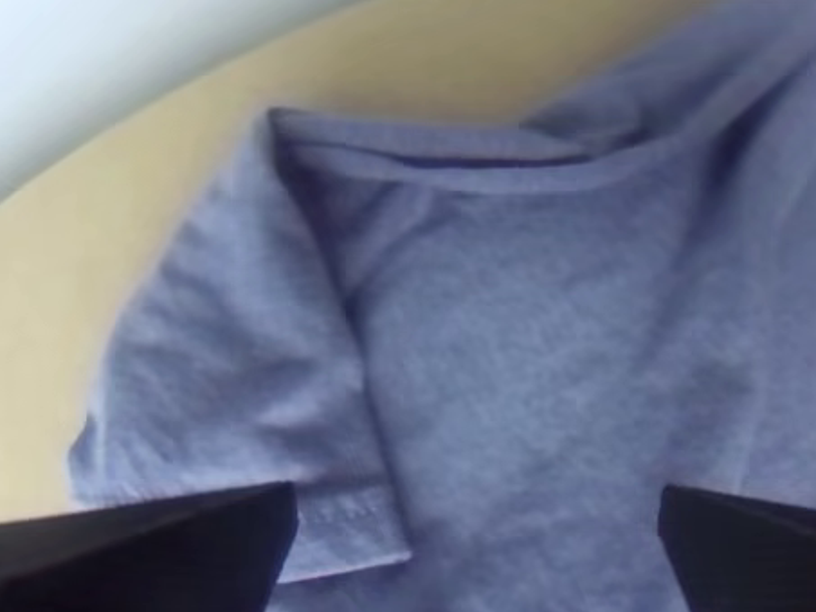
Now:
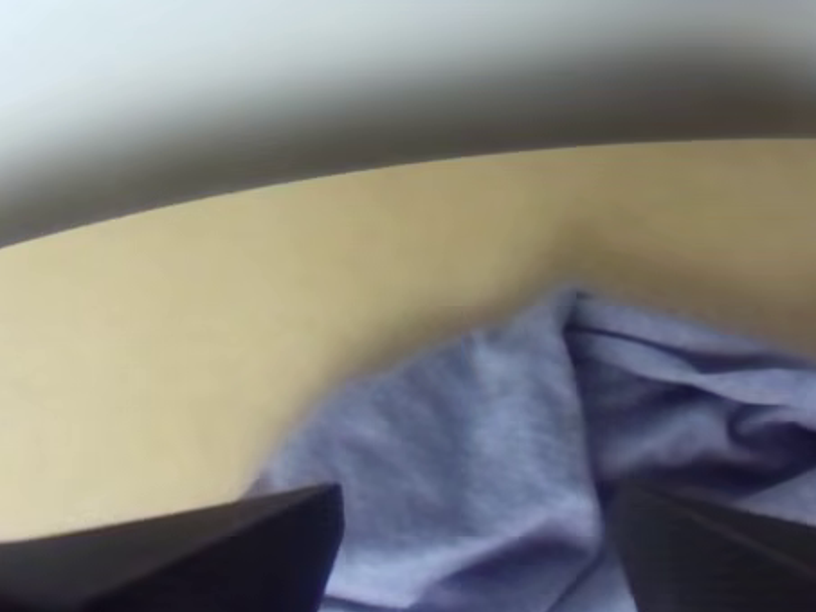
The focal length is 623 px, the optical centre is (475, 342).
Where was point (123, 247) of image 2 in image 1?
out of view
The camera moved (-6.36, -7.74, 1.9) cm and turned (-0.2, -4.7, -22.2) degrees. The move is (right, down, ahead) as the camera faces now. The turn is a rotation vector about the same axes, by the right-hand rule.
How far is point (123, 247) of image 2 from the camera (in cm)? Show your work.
Same point in image 1: out of view, so can't triangulate
Estimated depth ≈ 19.3 cm
